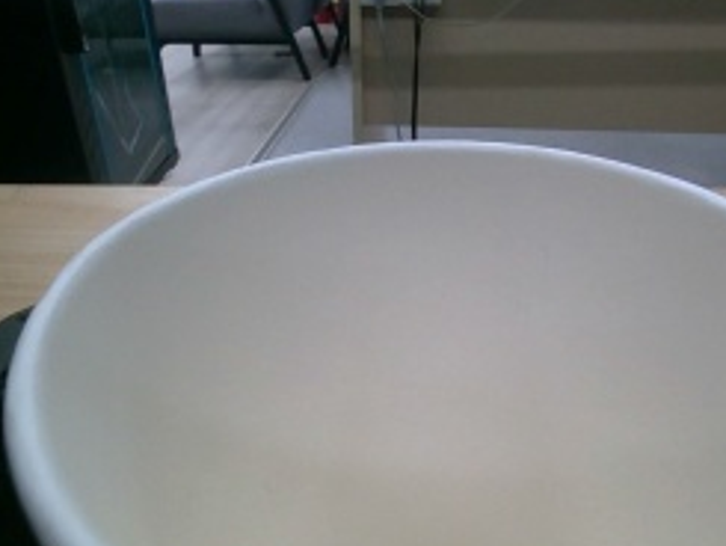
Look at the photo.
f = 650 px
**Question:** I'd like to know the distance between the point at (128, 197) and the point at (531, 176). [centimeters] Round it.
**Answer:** 31

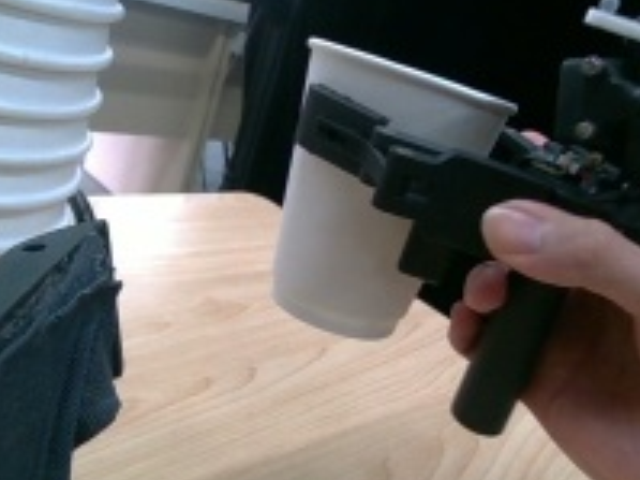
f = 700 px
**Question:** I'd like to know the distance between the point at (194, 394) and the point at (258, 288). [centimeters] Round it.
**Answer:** 15

